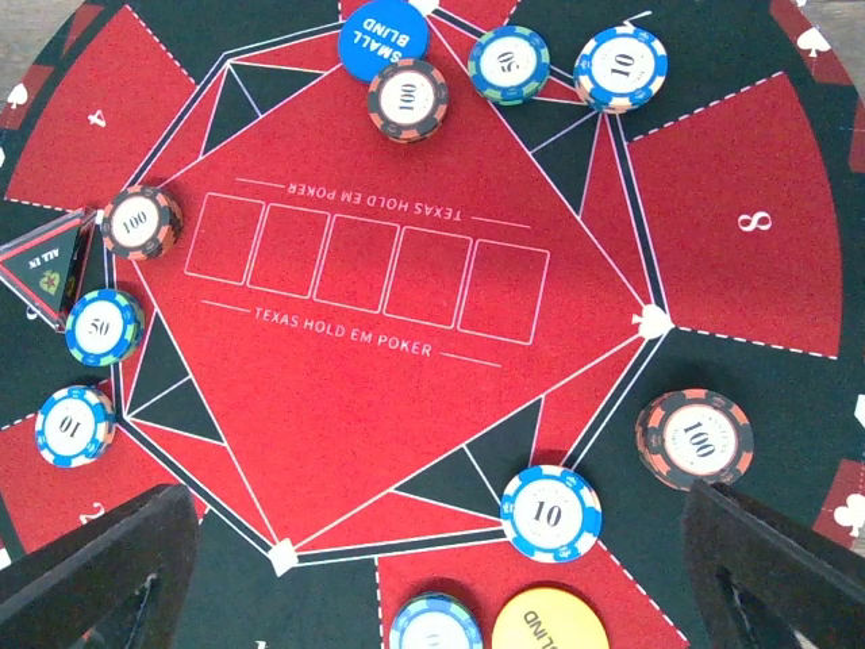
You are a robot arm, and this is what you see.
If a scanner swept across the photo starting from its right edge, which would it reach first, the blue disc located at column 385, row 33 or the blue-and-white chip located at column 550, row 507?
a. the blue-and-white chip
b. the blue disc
a
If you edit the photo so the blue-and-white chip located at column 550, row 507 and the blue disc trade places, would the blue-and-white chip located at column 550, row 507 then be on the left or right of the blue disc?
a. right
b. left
b
